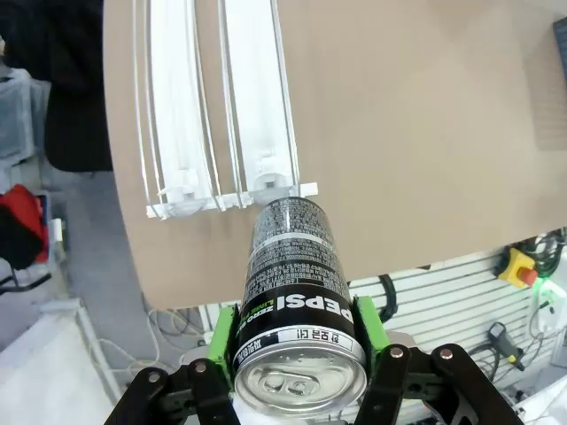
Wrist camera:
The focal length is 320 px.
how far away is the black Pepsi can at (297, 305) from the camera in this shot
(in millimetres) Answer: around 116 mm
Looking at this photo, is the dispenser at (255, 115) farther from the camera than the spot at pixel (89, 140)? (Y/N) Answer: N
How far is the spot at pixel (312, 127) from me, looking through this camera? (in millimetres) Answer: around 441 mm
